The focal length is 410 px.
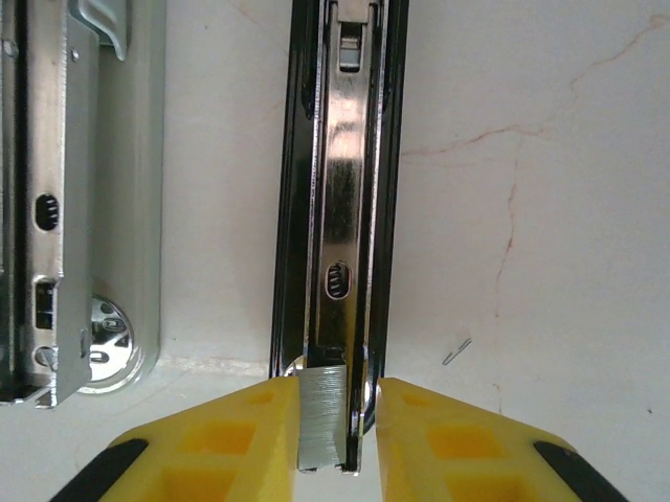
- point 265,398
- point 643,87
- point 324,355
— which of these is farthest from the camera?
point 643,87

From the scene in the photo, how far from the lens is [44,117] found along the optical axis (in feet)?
0.316

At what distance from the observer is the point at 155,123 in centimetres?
12.1

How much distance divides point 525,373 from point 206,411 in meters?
0.106

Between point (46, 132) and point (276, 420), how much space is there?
0.282 ft

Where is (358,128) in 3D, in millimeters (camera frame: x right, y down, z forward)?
(6, -29, 97)

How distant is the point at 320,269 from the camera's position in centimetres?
10.0

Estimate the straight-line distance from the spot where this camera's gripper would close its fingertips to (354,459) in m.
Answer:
0.019

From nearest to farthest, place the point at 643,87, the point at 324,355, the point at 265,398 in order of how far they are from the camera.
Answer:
the point at 265,398 → the point at 324,355 → the point at 643,87

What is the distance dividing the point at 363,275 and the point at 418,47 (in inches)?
2.80

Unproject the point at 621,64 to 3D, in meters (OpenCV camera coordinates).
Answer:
(0.085, -0.055, 0.120)

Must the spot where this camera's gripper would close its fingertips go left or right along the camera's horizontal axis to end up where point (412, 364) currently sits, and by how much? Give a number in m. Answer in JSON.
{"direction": "right", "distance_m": 0.025}

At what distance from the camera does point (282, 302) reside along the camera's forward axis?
0.111 metres

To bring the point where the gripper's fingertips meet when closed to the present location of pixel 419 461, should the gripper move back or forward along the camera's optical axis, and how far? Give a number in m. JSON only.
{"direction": "back", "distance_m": 0.035}

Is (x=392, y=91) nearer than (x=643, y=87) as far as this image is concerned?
Yes

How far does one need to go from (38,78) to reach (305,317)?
0.084 meters

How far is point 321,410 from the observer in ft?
0.318

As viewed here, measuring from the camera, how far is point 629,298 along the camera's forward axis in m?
0.131

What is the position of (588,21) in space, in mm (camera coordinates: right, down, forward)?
(75, -67, 119)

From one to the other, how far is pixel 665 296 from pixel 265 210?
13.0 centimetres

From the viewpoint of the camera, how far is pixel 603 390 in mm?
136

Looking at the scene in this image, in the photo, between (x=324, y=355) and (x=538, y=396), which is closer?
(x=324, y=355)

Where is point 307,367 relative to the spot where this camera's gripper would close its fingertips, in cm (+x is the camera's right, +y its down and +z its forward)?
(-0.8, -0.6, 0.5)

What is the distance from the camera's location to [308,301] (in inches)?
3.97

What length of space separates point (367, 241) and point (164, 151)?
71 millimetres

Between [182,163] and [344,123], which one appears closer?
[344,123]

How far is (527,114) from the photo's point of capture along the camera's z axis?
123 millimetres
